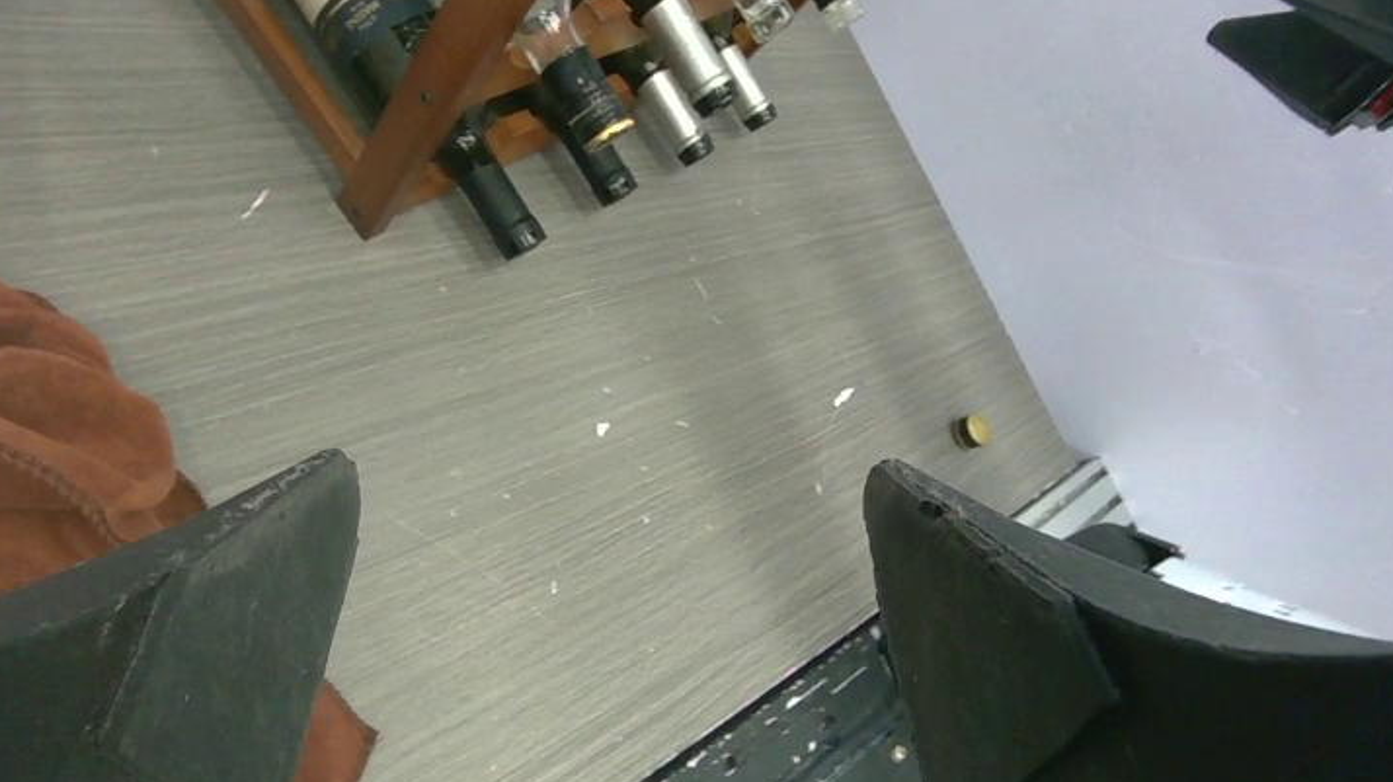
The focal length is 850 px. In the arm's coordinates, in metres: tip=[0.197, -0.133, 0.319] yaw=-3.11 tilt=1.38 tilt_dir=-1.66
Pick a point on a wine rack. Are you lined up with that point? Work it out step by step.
Wine rack: pixel (465, 71)
Where the gripper would land if it went straight down: (259, 663)
Offset right in the picture: about 0.013 m
Offset up in the picture: about 0.233 m
Picture right, in the arm's axes = (cos(yaw), sin(yaw)) = (cos(-3.11), sin(-3.11)) = (-1.000, -0.032)
Picture up, in the arm's axes = (-sin(yaw), cos(yaw)) = (0.032, -1.000)
Move = offset right * picture right + offset up * picture up = 0.013 * (-1.000, -0.032) + 0.233 * (0.032, -1.000) = (-0.006, -0.233) m
Target = tip + move = (0.197, -0.133) + (-0.006, -0.233) = (0.191, -0.366) m
Length of the move = sqrt((-0.006)^2 + (-0.233)^2) = 0.233 m
Lined up (within 0.02 m)? 0.233 >= 0.02, so no
